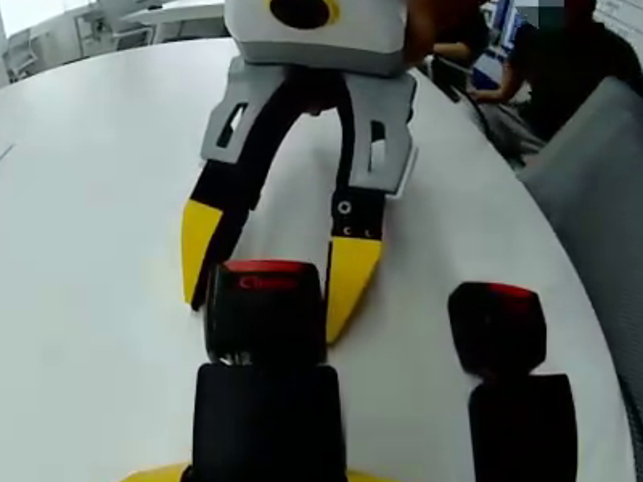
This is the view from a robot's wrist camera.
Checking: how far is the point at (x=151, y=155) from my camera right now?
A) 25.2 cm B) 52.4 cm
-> A
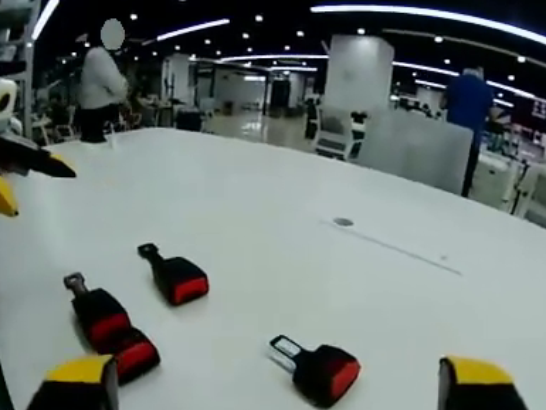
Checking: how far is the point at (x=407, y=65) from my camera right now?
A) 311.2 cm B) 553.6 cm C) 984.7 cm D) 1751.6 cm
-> B
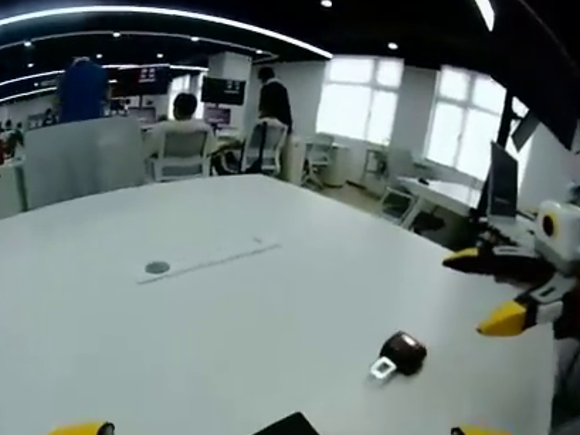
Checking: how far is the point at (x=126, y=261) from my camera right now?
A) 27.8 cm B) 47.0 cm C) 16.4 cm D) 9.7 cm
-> B
